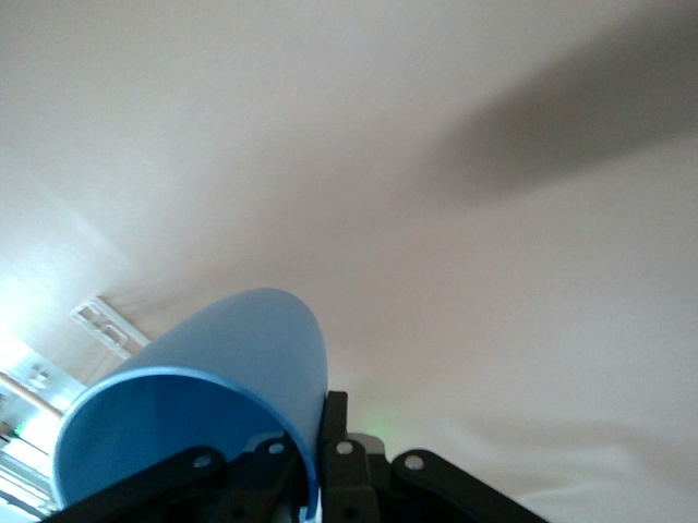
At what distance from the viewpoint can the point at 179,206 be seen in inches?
19.61

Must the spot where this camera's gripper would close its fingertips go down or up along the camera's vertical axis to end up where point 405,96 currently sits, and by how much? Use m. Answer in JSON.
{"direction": "up", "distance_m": 0.183}

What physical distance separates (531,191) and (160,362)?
29.6cm

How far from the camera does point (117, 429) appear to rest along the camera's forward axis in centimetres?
14.7

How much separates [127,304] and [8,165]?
27.4cm

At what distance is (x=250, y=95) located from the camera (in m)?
0.360

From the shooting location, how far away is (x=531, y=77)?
27.2cm

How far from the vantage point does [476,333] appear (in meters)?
0.454

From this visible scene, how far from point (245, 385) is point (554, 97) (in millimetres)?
270

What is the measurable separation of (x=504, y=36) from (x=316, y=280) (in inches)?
12.36

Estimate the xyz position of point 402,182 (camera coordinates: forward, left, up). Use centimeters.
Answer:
(36.2, -4.4, 6.9)

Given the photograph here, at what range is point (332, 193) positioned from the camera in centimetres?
39.8

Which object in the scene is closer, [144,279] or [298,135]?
[298,135]

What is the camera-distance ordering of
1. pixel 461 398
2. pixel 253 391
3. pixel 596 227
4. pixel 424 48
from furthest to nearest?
pixel 461 398
pixel 596 227
pixel 424 48
pixel 253 391

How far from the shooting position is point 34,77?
0.444 meters

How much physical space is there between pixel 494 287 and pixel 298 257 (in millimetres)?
213

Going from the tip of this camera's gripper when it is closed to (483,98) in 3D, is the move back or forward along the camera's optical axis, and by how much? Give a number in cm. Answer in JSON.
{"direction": "forward", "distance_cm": 12.8}

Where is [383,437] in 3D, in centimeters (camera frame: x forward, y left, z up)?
(71.4, -5.3, -29.6)

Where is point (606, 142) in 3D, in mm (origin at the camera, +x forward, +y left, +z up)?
(281, -172, 81)

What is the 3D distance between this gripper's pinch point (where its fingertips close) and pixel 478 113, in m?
0.238

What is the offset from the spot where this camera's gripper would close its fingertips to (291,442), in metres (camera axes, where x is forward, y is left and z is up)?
(-0.044, 0.006, 0.009)

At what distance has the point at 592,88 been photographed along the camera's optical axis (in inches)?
10.38

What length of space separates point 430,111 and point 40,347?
1243mm

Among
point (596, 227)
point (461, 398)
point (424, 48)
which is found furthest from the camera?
point (461, 398)

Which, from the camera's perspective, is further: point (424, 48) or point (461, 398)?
point (461, 398)

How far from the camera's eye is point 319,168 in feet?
1.263

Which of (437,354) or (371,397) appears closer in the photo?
(437,354)
